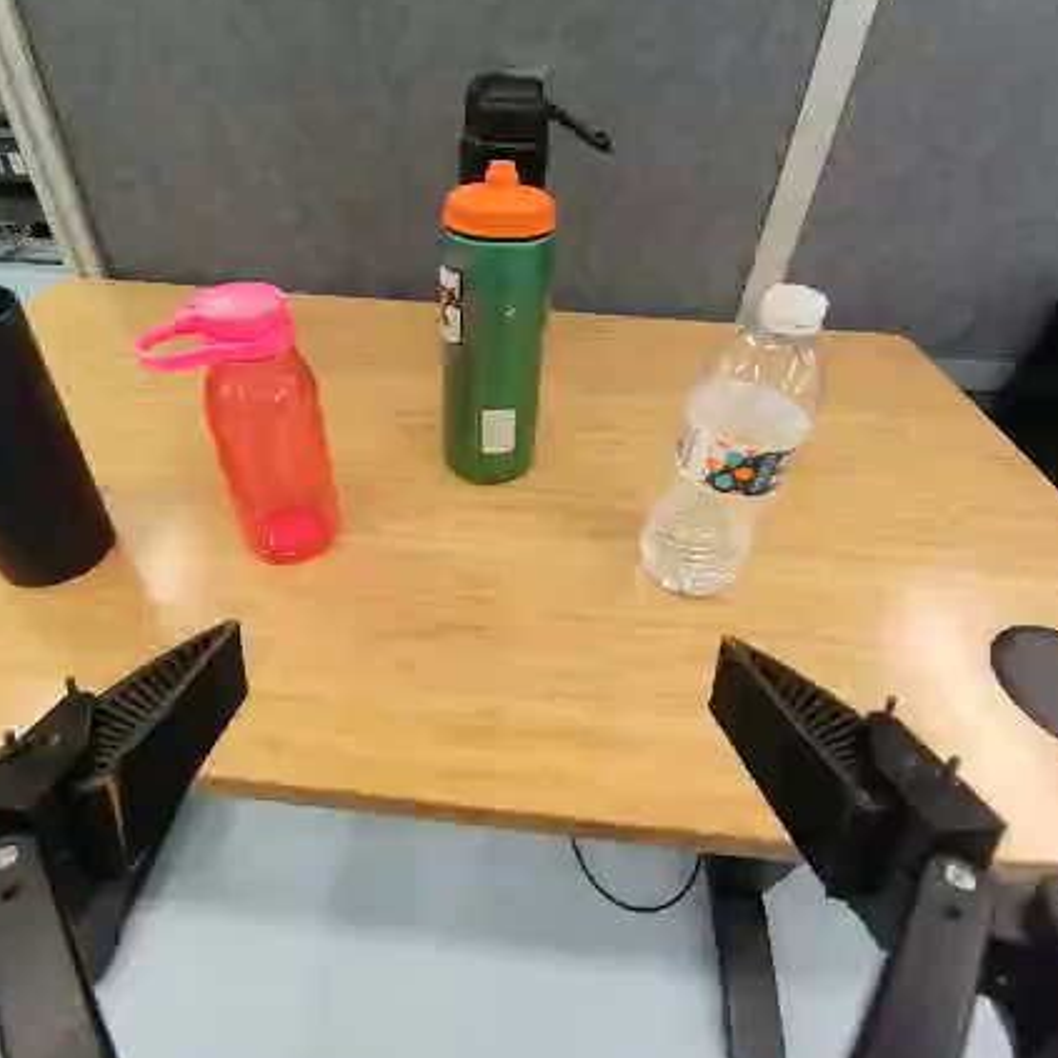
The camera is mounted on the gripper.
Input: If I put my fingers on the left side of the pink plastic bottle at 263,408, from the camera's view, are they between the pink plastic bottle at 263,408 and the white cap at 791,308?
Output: no
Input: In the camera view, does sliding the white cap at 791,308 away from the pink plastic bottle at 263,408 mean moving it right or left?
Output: right
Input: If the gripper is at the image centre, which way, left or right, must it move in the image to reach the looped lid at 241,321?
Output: left
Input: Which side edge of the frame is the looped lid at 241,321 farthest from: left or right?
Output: right
